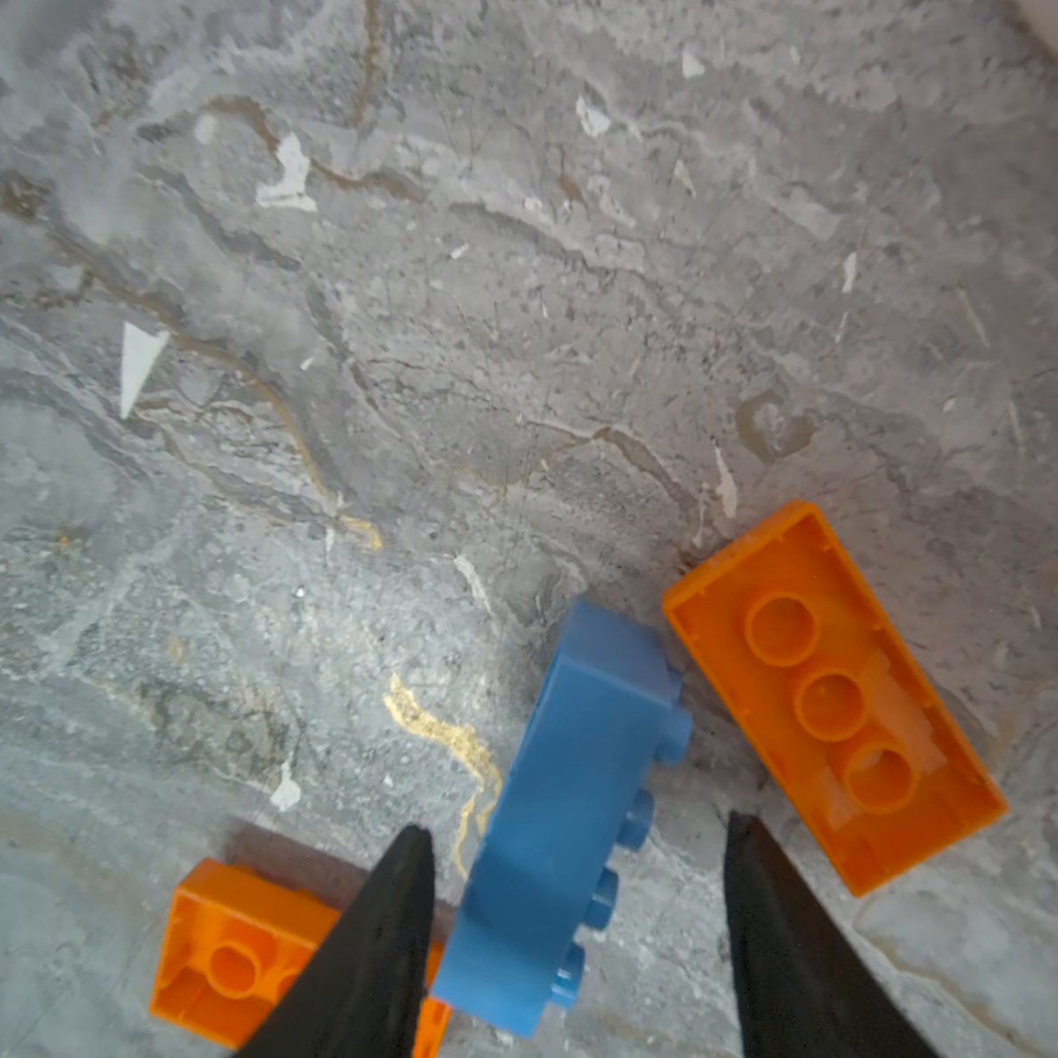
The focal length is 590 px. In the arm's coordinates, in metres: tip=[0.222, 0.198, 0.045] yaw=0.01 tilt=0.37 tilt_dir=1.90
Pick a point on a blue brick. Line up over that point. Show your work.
Blue brick: at (569, 805)
Spot straight below the gripper: (565, 843)
Gap right in the image ≈ 0.001 m
Gap up in the image ≈ 0.007 m
Image right, in the arm's axes = (cos(yaw), sin(yaw)) = (cos(0.01), sin(0.01)) = (1.000, 0.010)
Image up, in the arm's axes = (-sin(yaw), cos(yaw)) = (-0.010, 1.000)
Move = gap right × image right + gap up × image up = 0.001 × (1.000, 0.010) + 0.007 × (-0.010, 1.000) = (0.001, 0.007) m
Goal = tip + move = (0.222, 0.198) + (0.001, 0.007) = (0.223, 0.205) m
Length of the move = √(0.001² + 0.007²) = 0.007 m
Lined up already (within 0.02 m)? 0.007 < 0.02, so yes
